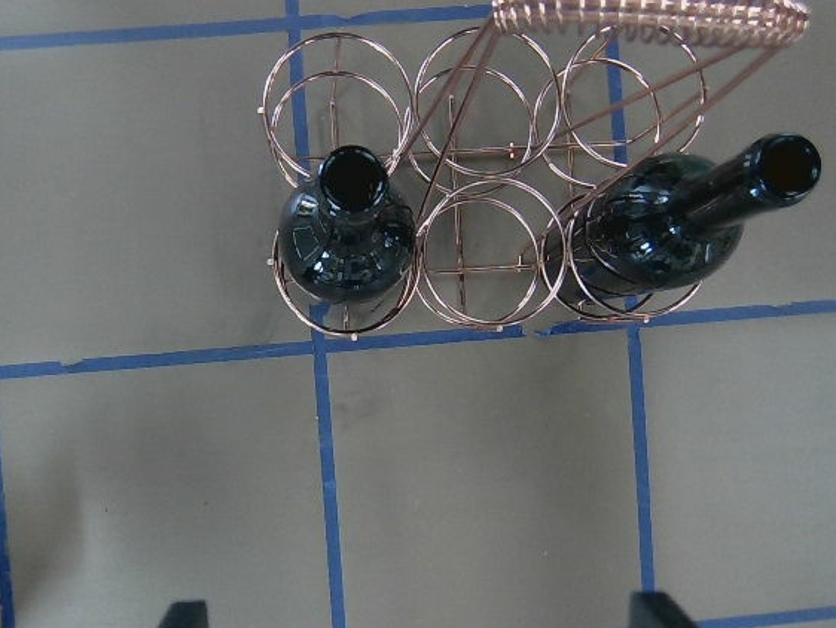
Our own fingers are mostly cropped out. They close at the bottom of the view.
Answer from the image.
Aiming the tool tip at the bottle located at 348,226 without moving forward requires 2 cm left and 10 cm up.
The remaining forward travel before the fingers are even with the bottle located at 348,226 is 13 cm.
